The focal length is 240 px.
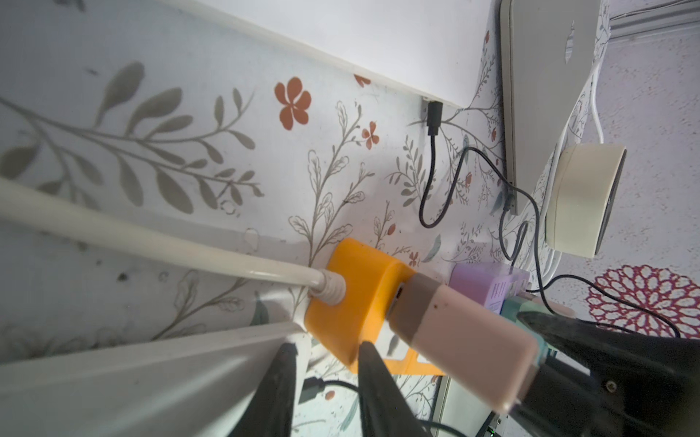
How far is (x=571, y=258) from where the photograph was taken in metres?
0.59

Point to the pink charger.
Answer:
(454, 332)

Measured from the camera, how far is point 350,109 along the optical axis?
98 mm

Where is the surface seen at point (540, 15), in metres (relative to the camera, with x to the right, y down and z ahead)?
(0.163, -0.148, 0.192)

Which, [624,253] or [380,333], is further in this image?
[624,253]

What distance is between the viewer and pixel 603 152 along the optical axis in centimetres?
36.4

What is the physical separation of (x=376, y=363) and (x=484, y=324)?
0.137 ft

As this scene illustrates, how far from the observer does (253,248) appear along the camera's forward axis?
86mm

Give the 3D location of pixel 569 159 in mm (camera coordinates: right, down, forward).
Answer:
(381, -87, 395)

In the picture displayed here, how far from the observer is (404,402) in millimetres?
61

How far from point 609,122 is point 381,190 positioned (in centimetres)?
74.0

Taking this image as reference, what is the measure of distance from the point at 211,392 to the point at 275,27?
0.10 metres

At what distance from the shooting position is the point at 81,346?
6.1cm

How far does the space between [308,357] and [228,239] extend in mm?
60

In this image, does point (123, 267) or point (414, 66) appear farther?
point (414, 66)

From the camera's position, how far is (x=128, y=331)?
0.220 feet

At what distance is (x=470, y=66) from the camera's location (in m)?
0.14

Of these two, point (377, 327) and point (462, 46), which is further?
point (462, 46)
